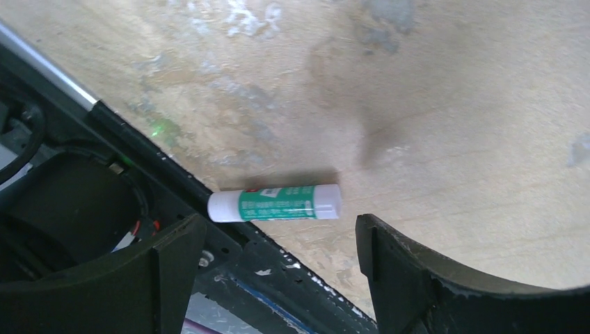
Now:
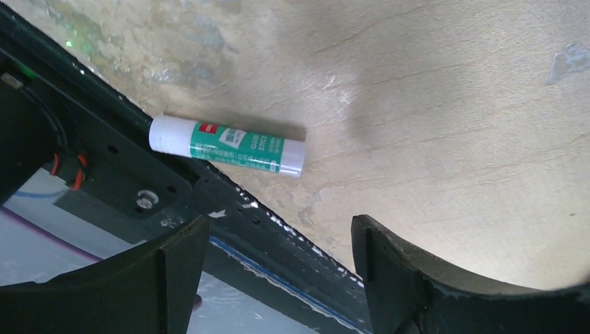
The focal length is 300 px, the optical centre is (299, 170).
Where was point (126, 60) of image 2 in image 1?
[196, 149]
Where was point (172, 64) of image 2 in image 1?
[230, 152]
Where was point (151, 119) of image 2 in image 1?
[211, 192]
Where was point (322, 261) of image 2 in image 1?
[362, 322]
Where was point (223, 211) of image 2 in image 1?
[269, 270]
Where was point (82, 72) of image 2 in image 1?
[163, 159]
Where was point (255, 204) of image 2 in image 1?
[298, 265]
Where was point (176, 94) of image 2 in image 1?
[233, 174]
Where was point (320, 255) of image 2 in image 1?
[360, 316]
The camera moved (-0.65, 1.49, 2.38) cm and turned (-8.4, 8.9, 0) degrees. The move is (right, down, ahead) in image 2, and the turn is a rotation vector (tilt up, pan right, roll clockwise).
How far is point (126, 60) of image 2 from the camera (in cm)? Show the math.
Match in image 1: (196, 149)
Lens distortion: small
Corrected for the turn = (196, 149) rotated by (8.4, -8.9, 0) degrees = (137, 101)
Parallax in y = 101 - 60 = 41 px
Pixels from centre = 101 - 170 = -69 px
Depth = (focal length * move down - pixels from centre * move ahead) / parallax = (300 * 1.49 - (-69) * 2.38) / 41 = (447 - (-164.22)) / 41 = 611.22 / 41 = 14.9 cm
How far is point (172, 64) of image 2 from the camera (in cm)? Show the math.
Match in image 1: (230, 152)
Lens distortion: small
Corrected for the turn = (230, 152) rotated by (8.4, -8.9, 0) degrees = (177, 105)
Parallax in y = 105 - 64 = 41 px
Pixels from centre = 105 - 170 = -65 px
Depth = (focal length * move down - pixels from centre * move ahead) / parallax = (300 * 1.49 - (-65) * 2.38) / 41 = (447 - (-154.7)) / 41 = 601.7 / 41 = 14.7 cm
